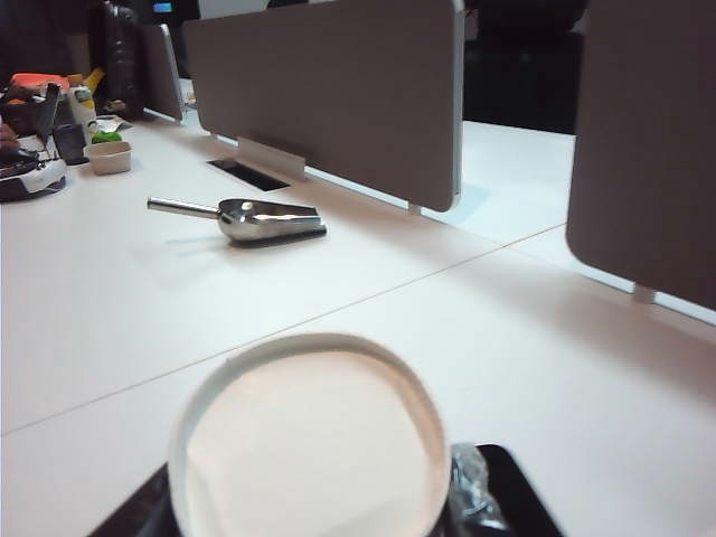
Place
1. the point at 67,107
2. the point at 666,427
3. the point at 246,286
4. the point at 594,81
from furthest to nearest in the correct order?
the point at 67,107 > the point at 246,286 > the point at 594,81 > the point at 666,427

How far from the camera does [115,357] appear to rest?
52.1cm

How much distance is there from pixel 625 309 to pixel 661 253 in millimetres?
70

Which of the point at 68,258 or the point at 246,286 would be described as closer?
the point at 246,286

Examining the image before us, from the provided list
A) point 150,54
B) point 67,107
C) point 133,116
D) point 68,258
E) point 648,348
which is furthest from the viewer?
point 133,116

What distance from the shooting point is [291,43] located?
99.6 centimetres

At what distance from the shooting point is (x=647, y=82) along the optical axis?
49.0 centimetres

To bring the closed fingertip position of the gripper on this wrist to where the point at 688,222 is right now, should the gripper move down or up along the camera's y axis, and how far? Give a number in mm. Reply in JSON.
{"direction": "up", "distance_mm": 81}

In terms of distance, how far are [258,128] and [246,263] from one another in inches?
24.71

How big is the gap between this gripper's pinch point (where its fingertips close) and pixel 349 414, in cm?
1.1

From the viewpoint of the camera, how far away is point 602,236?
580 millimetres

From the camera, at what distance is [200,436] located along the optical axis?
0.094 metres

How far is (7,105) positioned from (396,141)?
5.175 ft

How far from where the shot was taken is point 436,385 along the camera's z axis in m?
0.454

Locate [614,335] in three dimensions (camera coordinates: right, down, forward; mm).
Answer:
(251, 68, 513)

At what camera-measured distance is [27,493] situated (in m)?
0.366

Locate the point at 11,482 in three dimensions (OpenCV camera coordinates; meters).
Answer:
(-0.261, 0.160, 0.375)

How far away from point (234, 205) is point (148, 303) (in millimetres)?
223

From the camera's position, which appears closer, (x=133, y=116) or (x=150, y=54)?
(x=150, y=54)

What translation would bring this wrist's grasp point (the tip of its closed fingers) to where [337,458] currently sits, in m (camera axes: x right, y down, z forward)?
(0.004, -0.003, -0.005)

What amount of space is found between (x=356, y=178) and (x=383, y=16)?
0.954ft

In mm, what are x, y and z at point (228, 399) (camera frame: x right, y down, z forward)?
(-27, 26, 100)

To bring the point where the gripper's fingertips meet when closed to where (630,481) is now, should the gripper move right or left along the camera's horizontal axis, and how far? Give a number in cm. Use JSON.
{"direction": "right", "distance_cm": 19.2}

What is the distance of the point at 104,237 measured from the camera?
33.37 inches

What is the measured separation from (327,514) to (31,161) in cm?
129.9

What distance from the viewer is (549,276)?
0.636 m

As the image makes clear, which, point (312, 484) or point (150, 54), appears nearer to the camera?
point (312, 484)
